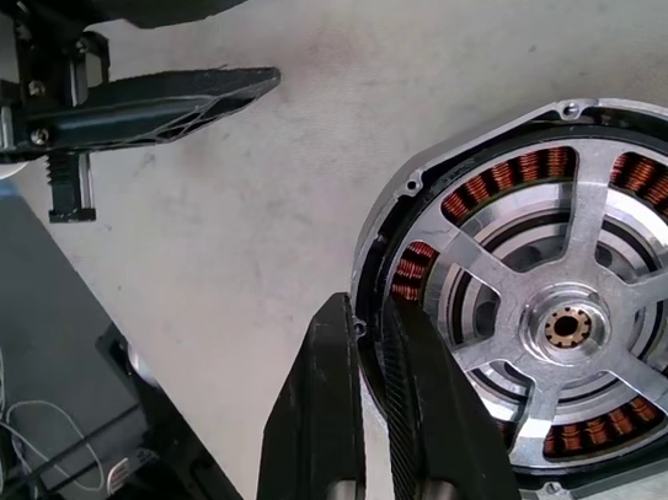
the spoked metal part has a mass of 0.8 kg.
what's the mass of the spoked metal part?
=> 0.8 kg
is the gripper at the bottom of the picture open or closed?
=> it's nearly closed, with its fingers on either side of the housing's edge.
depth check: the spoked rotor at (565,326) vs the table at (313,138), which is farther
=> the table
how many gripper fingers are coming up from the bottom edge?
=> two fingers
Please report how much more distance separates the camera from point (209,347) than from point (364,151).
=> 6.2 centimetres
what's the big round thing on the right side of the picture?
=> it looks like an electric motor with its insides showing.
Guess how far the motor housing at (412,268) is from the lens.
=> 10.0 centimetres
